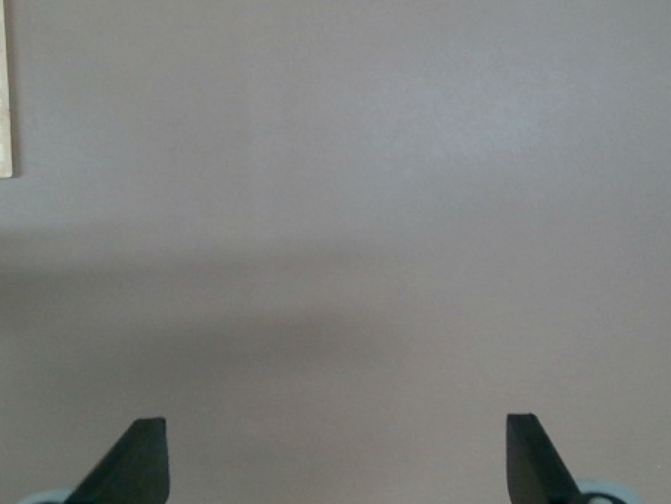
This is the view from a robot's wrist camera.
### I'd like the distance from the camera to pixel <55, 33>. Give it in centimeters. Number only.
61.9

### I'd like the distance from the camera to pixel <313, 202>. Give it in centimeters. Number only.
62.2

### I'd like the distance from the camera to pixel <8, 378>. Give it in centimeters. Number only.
67.8

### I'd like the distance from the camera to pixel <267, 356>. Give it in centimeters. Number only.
65.0

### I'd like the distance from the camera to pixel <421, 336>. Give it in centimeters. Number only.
63.3

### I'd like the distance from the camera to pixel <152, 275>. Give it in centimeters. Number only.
64.8

